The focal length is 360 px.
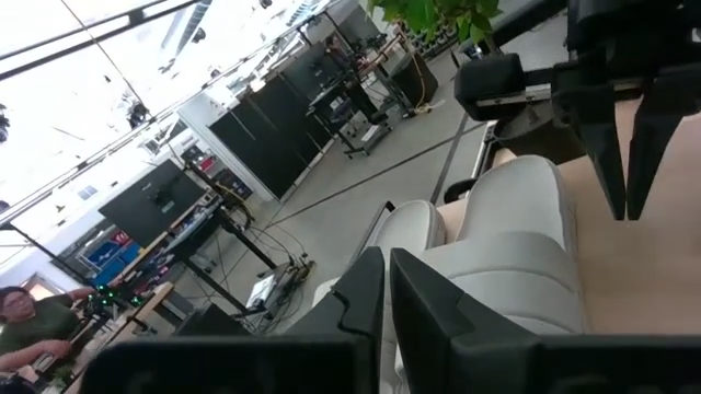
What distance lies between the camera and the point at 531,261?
17.9 cm

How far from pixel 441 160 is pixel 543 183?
2.84m

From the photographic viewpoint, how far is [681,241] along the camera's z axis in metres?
0.19

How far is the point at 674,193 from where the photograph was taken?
21.5 centimetres

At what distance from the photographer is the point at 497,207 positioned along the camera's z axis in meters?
0.28

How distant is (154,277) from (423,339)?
329.2cm

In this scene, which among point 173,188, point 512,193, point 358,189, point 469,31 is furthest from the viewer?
point 358,189

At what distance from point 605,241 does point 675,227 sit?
35mm

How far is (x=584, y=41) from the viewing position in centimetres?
19.5

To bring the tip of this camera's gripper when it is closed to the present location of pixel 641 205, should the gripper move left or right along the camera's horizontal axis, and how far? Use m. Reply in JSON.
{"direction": "right", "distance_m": 0.144}

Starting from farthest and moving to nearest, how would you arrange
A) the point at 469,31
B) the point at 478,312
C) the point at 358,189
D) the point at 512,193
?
the point at 358,189
the point at 469,31
the point at 512,193
the point at 478,312

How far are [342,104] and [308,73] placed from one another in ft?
2.04

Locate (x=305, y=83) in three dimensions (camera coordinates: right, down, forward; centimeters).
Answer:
(-63.6, -152.7, 463.6)

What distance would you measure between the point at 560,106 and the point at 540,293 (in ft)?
0.36

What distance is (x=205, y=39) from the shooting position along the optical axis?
14.880ft

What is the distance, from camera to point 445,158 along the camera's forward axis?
3.02 metres

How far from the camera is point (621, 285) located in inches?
7.66

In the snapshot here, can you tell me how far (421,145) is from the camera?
360.7 cm

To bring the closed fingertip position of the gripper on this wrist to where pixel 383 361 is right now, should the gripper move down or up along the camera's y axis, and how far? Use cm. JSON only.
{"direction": "down", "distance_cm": 8.0}

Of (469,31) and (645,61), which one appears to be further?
(469,31)

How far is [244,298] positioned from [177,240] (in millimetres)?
881

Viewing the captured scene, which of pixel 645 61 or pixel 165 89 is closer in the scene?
pixel 645 61

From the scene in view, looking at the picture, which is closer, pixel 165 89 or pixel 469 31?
pixel 469 31

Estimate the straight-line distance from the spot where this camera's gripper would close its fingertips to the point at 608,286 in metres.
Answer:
0.16

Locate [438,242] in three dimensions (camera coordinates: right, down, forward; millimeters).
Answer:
(76, 38, 317)

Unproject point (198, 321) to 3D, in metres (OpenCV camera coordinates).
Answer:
(-0.999, 0.781, 2.276)

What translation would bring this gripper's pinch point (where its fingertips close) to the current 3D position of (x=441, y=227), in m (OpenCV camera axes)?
(0.075, 0.007, 0.233)
